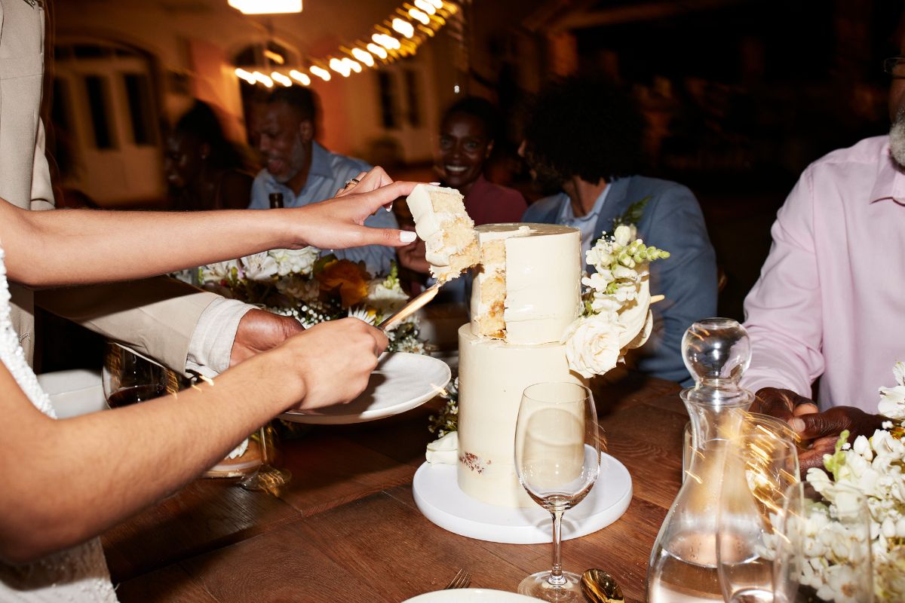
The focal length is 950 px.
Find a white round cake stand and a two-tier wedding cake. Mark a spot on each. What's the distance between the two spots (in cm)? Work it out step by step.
White round cake stand: at (519, 520), depth ≈ 97.7 cm
Two-tier wedding cake: at (526, 325), depth ≈ 98.6 cm
Offset across the image ≈ 19.9 cm
Depth offset = 98.6 − 97.7 = 0.9 cm
Total distance = √(offset across the image² + depth offset²) = √(19.9² + 0.9²) = 19.9 cm
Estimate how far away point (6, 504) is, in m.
0.664
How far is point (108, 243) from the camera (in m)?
0.977
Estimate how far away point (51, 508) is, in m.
0.676
